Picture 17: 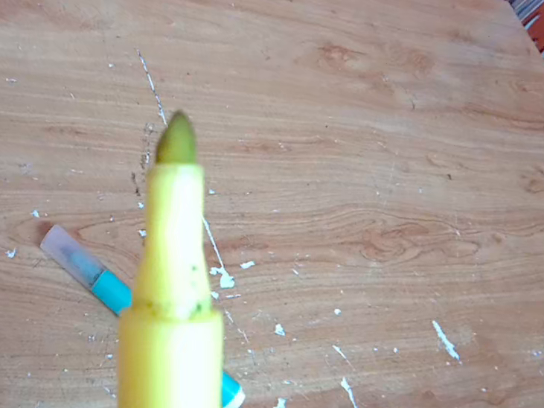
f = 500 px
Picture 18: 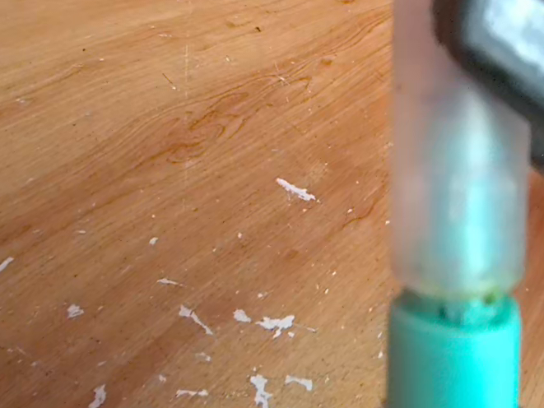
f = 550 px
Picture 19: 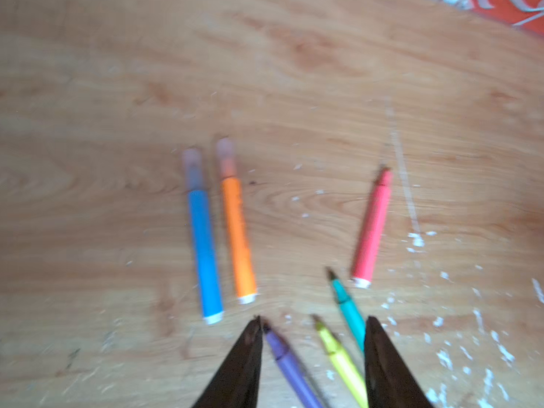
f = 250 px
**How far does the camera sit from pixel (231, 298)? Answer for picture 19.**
21.9 centimeters

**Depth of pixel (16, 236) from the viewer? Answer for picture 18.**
34.8 centimeters

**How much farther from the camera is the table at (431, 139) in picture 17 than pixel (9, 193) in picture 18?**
15.3 centimeters

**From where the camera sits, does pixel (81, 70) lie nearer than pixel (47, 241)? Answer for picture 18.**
no

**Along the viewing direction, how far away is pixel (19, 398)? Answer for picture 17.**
20.9 centimeters

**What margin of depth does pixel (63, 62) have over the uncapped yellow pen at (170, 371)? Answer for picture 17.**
26.3 centimeters

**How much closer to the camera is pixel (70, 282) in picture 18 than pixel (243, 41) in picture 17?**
10.5 centimeters

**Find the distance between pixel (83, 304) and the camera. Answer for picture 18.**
33.1 centimeters

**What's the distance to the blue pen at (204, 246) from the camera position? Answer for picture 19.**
21.3 centimeters

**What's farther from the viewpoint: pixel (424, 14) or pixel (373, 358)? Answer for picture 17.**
pixel (424, 14)

